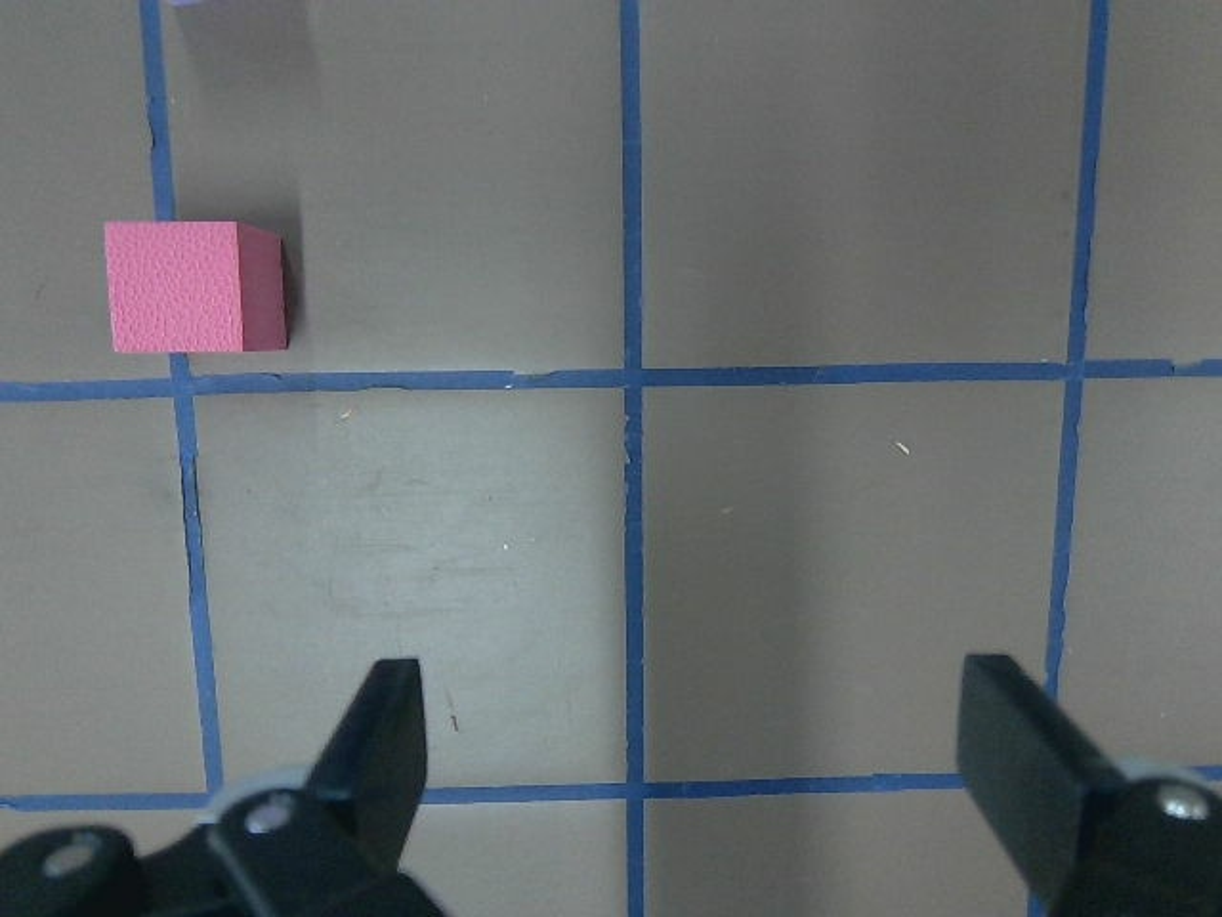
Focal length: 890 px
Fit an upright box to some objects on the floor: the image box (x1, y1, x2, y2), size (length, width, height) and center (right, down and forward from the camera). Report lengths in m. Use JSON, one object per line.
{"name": "pink foam block", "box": [105, 222, 286, 353], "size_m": [0.065, 0.058, 0.060], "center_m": [-0.197, -0.083, 0.440]}

